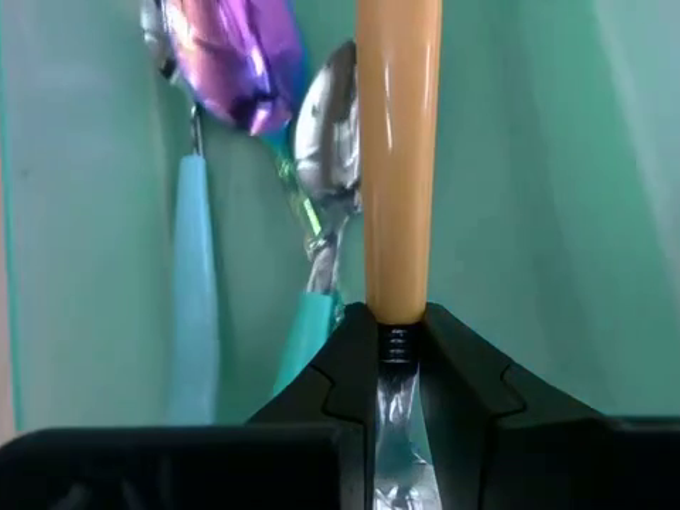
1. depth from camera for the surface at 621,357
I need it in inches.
Somewhere near 5.9 inches.
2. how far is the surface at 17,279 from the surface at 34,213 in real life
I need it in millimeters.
It's about 24 millimeters.
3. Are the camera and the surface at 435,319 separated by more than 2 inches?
Yes
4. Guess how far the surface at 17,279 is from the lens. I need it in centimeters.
Roughly 16.5 centimeters.
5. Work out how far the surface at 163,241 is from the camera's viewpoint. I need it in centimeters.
Looks like 16.4 centimeters.
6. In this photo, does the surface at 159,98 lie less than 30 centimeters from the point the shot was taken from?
Yes
